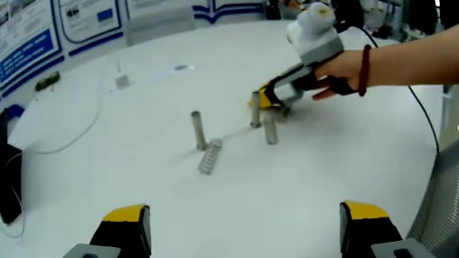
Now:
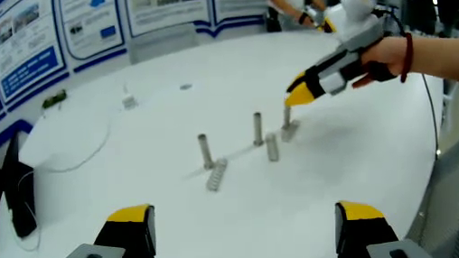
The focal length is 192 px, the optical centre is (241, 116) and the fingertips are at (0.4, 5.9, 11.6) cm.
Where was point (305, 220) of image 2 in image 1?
[305, 210]
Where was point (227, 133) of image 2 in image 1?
[222, 112]
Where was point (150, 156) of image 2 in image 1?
[141, 136]
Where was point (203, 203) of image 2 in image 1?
[196, 186]
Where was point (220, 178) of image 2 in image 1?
[214, 160]
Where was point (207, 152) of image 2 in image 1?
[200, 132]
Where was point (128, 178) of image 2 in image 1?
[118, 159]
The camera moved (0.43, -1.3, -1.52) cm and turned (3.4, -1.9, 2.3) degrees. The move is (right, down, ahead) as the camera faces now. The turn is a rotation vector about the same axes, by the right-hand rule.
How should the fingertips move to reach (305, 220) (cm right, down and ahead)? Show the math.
Same point in image 1: (305, 210)
Lens distortion: too large to triangulate
Depth by eye: about 19.2 cm
Right of the camera: about 7.5 cm
Down from the camera: about 12.2 cm
Offset = (right, down, depth) - fingertips = (7.5, 12.2, 19.2) - (0.4, 5.9, 11.6) = (7.1, 6.3, 7.6) cm
Between the fingers? no
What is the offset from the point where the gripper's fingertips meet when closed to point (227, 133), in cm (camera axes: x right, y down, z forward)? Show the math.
Same point in image 1: (222, 112)
Lens distortion: small
Without the rotation = (222, 112) rotated by (-3.4, 1.9, -2.3) degrees = (228, 124)
Shift in y = 124 - 133 = -9 px, too small to triangulate
Depth by eye: about 35.0 cm
Right of the camera = (x - centre x) * depth / focal length = (227 - 241) * 35.0 / 192 = -2.6 cm
Down from the camera = (y - centre y) * depth / focal length = (133 - 116) * 35.0 / 192 = 3.1 cm
Offset = (right, down, depth) - fingertips = (-2.6, 3.1, 35.0) - (0.4, 5.9, 11.6) = (-3.0, -2.8, 23.4) cm
Between the fingers? no
